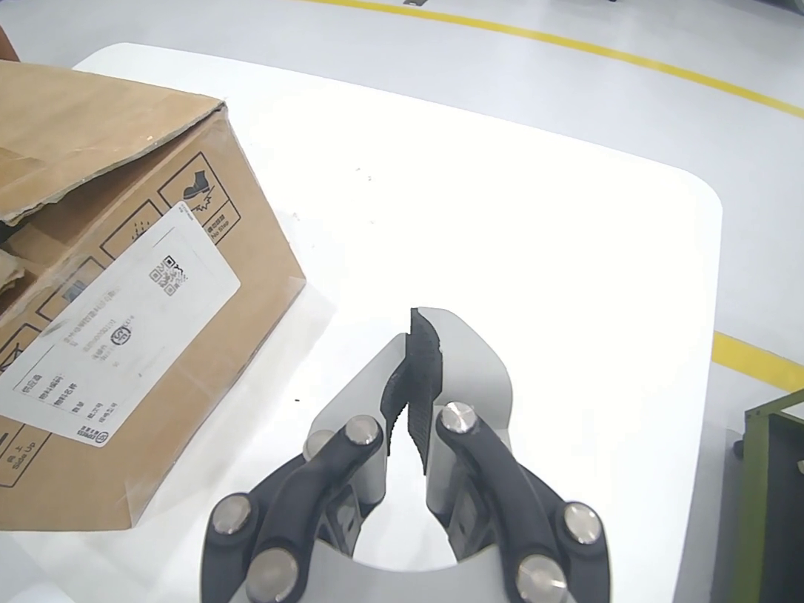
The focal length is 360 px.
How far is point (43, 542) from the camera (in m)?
0.24
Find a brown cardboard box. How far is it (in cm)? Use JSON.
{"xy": [81, 161], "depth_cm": 16.1}
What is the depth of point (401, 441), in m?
0.26
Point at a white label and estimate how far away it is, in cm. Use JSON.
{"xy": [84, 375], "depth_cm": 17.6}
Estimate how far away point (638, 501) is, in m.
0.24
